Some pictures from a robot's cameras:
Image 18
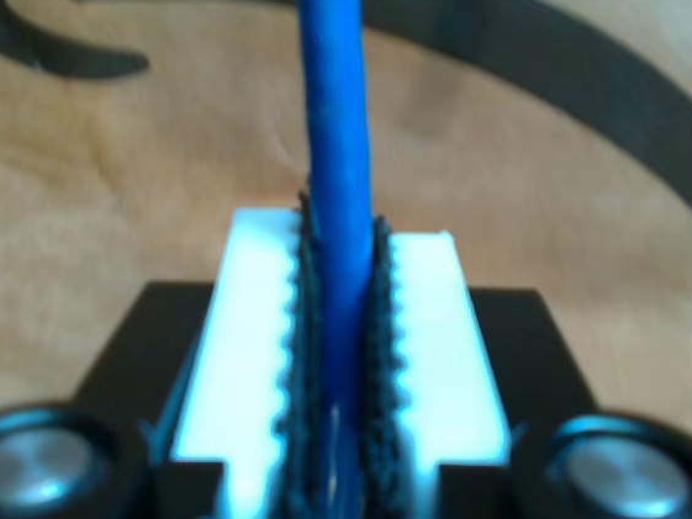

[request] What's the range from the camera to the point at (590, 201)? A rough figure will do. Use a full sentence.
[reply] The scene depth at the point at (590, 201) is 0.22 m.
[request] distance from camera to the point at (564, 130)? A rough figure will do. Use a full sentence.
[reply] Looking through the camera, the point at (564, 130) is about 0.21 m away.
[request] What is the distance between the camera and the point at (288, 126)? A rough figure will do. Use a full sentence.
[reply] Along the camera's viewing axis, the point at (288, 126) is 0.21 m out.
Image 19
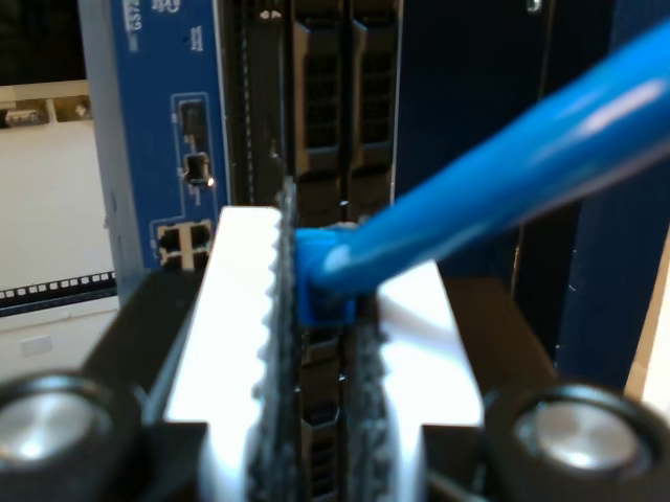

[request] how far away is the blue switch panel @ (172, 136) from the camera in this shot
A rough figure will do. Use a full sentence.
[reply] Along the camera's viewing axis, the blue switch panel @ (172, 136) is 0.29 m out.
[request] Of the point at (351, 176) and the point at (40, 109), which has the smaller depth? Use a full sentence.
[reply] In the comparison between the point at (351, 176) and the point at (40, 109), the closer to the camera is the point at (351, 176).
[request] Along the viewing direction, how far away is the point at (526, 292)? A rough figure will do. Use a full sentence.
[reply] The estimated depth of the point at (526, 292) from the camera is 0.42 m.
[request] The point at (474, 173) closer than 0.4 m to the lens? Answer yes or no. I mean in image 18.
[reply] yes
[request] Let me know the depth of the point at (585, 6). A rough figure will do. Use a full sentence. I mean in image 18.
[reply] Looking through the camera, the point at (585, 6) is about 0.19 m away.
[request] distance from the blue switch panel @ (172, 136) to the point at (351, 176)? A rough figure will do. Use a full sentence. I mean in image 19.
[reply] The segment joining the blue switch panel @ (172, 136) and the point at (351, 176) has a length of 0.09 m.
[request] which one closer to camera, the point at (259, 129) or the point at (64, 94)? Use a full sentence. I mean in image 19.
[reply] Of the point at (64, 94) and the point at (259, 129), the one nearer the lens is the point at (259, 129).
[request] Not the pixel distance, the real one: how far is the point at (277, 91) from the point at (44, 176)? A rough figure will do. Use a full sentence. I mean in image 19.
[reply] In the real scene, the point at (277, 91) and the point at (44, 176) are separated by 2.76 m, point to point.
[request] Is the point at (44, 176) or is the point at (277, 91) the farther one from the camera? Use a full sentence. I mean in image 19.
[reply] Given the point at (44, 176) and the point at (277, 91), the farther one from the lens is the point at (44, 176).
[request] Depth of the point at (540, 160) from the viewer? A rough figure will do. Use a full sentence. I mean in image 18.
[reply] Seen from the camera, the point at (540, 160) lies at a depth of 0.21 m.
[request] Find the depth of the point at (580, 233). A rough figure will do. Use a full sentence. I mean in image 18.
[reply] In camera coordinates, the point at (580, 233) has a depth of 0.22 m.
